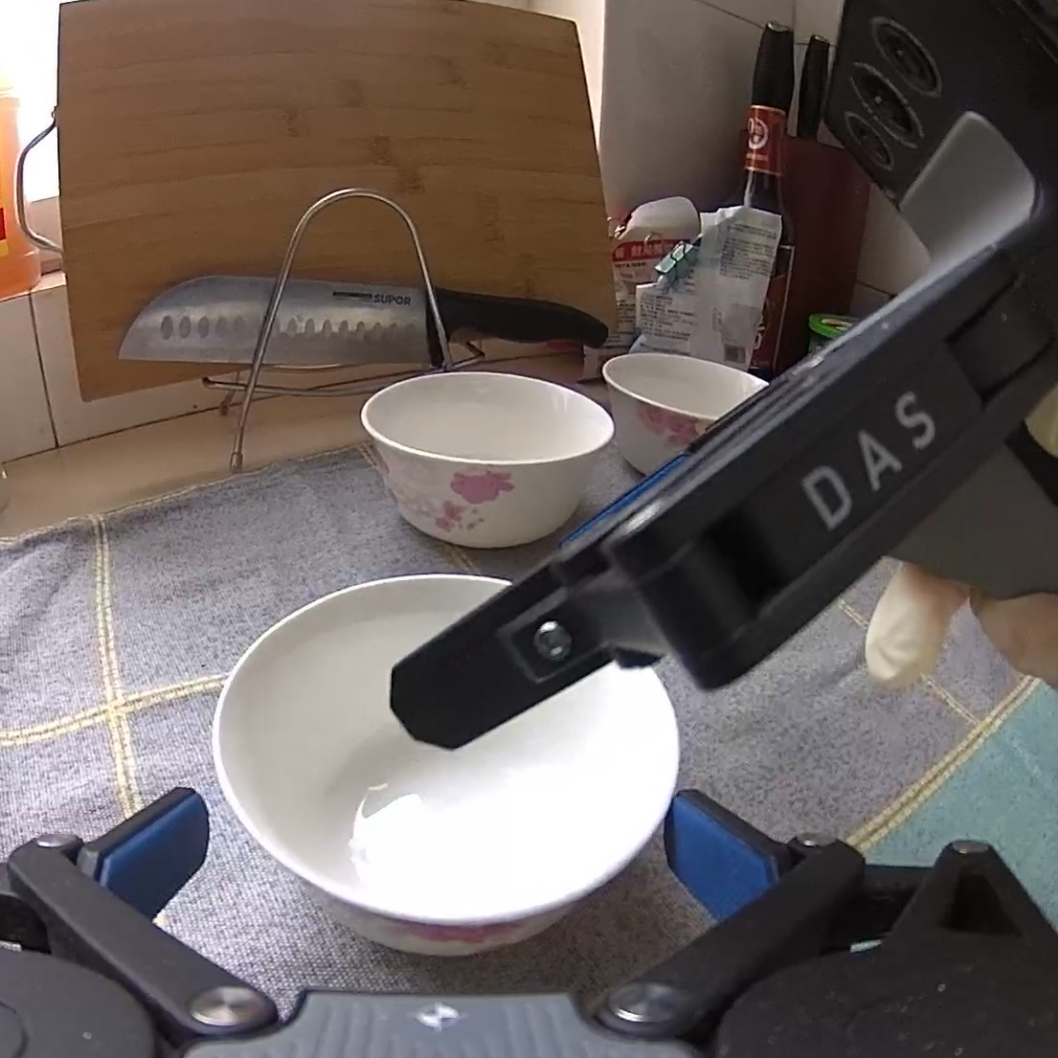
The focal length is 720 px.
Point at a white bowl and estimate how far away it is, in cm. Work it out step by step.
Location: (480, 483)
Edge pixels: (375, 448), (591, 471)
Apparent size = √((591 − 375)² + (471 − 448)²) = 217 px
Real size ≈ 8.8 cm
Distance from the camera = focal length × real size ÷ apparent size = 720 × 8.8 ÷ 217 = 29.2 cm
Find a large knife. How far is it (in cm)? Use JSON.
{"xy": [203, 318], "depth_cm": 33.5}
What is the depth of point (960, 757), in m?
0.215
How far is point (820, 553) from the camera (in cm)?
6.2
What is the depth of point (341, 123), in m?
0.337
